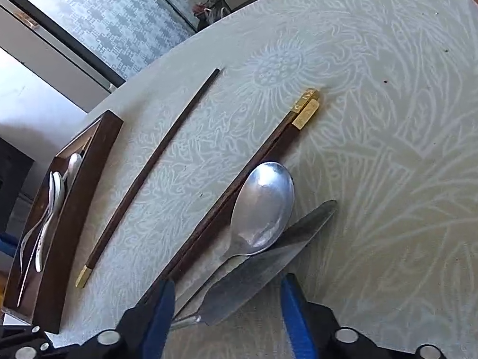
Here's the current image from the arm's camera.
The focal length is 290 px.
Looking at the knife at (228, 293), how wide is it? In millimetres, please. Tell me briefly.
Edge to edge, the knife at (228, 293) spans 15 millimetres.

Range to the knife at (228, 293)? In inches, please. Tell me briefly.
Measured from the camera, the knife at (228, 293) is 5.2 inches away.

